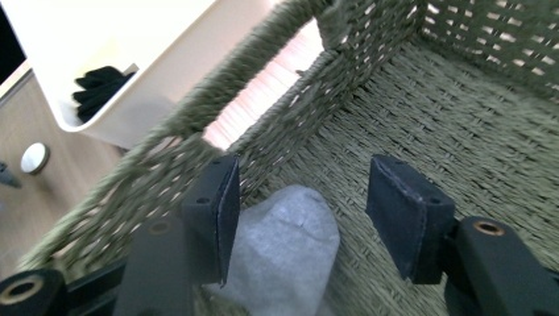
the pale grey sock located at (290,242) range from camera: 6.4 inches
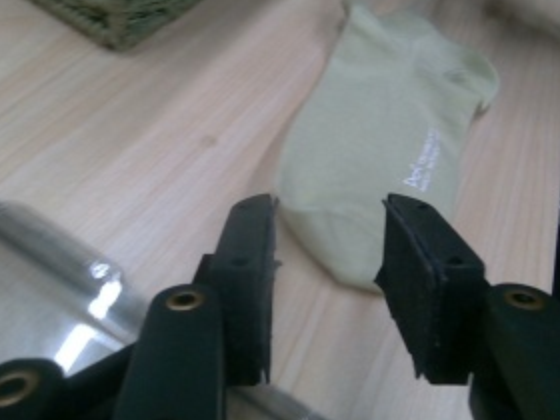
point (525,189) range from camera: 8.2 inches
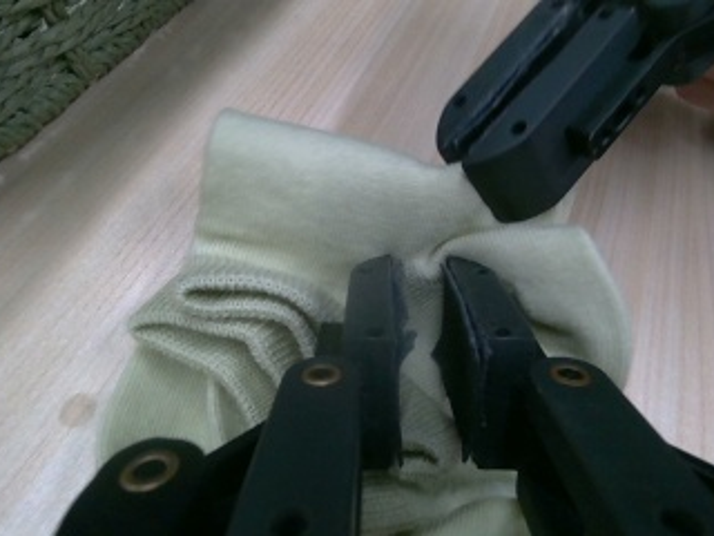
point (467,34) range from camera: 7.3 inches
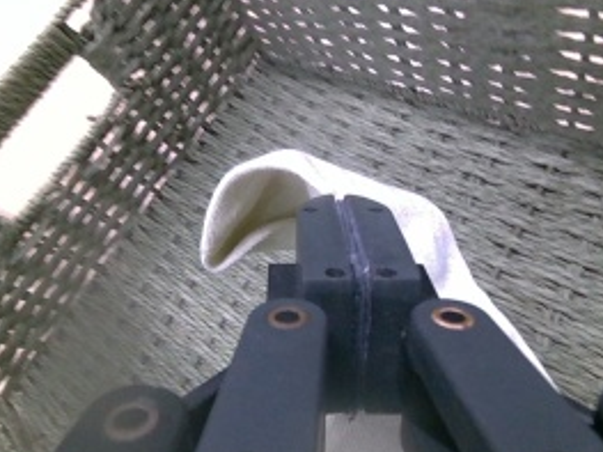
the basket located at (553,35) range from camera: 7.1 inches
